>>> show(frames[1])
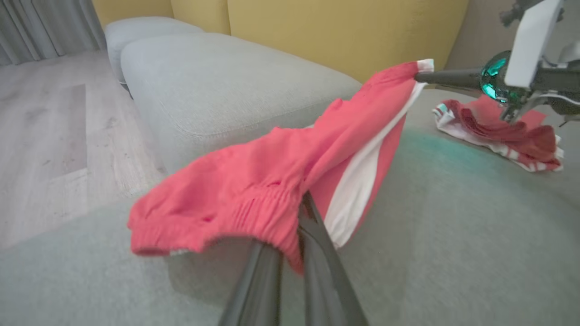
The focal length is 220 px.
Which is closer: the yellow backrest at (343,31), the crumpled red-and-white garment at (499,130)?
The crumpled red-and-white garment.
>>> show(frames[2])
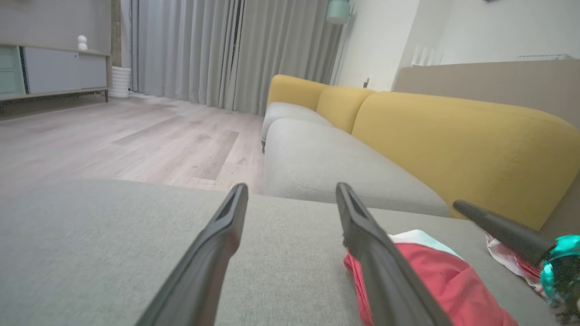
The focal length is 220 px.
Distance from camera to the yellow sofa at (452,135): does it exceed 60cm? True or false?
True.
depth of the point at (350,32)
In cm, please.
Approx. 292.0cm.
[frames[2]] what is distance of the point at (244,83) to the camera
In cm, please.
Approx. 338.3cm.
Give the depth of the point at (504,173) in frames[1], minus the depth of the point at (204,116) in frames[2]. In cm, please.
-243.3cm.
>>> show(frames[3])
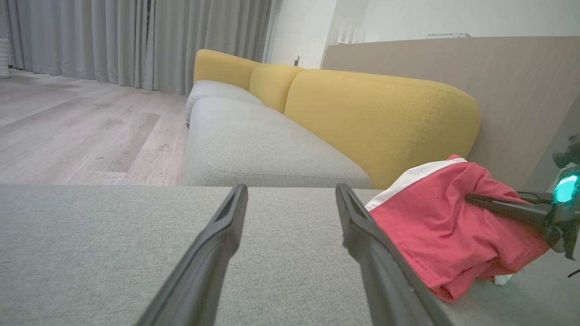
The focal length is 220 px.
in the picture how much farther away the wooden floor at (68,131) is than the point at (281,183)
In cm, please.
Approx. 65.9cm.
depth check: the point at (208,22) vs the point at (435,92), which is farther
The point at (208,22).
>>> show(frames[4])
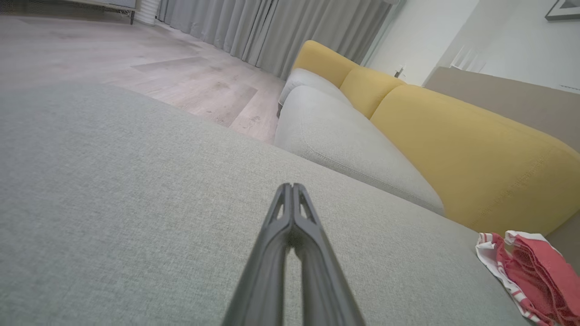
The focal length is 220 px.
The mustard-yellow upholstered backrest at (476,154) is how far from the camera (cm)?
Approx. 74.3cm.
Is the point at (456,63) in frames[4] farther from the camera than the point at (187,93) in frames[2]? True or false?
False.
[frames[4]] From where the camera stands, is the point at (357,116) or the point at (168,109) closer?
The point at (168,109).
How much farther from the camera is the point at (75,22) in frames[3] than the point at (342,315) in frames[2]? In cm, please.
223.1cm.
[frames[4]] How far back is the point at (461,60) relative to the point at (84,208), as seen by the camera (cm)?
Approx. 139.5cm.
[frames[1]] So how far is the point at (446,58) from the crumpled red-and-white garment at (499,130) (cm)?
Approx. 59.2cm.
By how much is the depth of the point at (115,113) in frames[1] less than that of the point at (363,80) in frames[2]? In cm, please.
112.8cm.
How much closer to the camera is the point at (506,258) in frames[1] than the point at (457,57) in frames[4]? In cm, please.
136.6cm.
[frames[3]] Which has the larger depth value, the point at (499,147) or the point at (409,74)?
The point at (409,74).
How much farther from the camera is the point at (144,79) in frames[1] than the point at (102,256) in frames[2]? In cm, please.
43.4cm.
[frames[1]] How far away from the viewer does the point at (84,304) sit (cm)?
Approx. 14.7cm.
